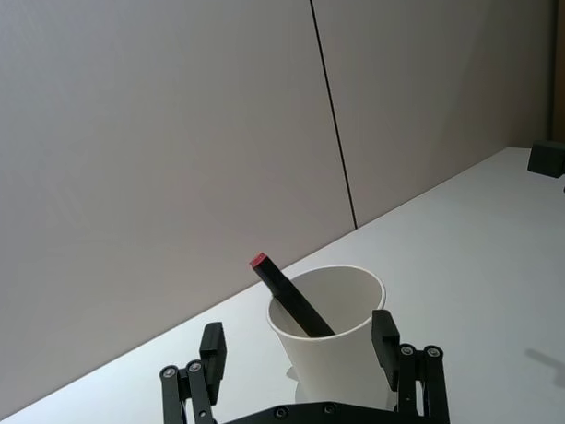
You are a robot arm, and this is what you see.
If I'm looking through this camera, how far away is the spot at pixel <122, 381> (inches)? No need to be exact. roughly 16 in
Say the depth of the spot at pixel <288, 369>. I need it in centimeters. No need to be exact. roughly 37 cm
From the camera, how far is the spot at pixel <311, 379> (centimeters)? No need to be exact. roughly 25 cm
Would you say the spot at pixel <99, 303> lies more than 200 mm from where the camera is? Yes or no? yes
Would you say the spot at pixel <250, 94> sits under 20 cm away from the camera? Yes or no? no
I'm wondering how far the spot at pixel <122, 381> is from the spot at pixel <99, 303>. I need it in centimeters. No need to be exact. roughly 9 cm
